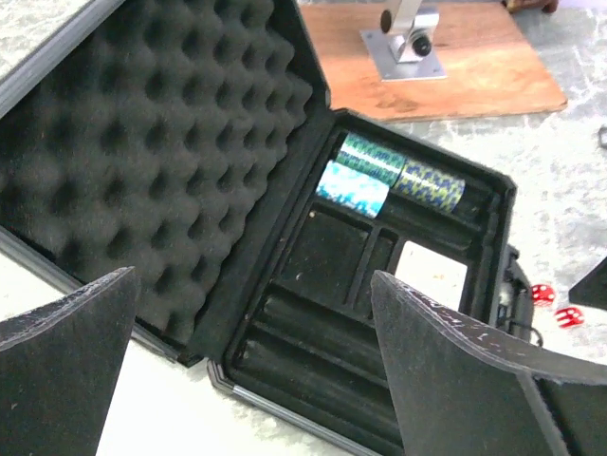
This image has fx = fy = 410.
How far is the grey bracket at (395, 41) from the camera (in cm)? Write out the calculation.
True size ≈ 9.0 cm
Edges: (365, 45), (433, 37)
Size in pixels = √((433 - 365)² + (45 - 37)²) = 68 px
Distance = focal length × true size / size in pixels = 410 × 9.0 / 68 = 54.3 cm
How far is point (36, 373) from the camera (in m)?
0.085
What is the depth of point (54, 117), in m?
0.225
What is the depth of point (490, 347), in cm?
8.0
